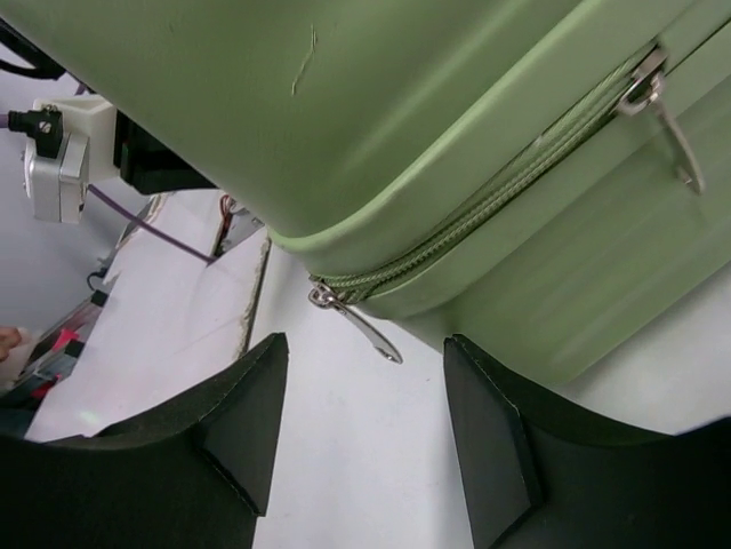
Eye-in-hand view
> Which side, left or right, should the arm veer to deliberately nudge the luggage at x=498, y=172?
Right.
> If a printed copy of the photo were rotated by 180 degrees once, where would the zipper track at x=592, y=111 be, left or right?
Left.
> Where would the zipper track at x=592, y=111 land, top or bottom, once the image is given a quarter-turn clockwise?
Bottom.
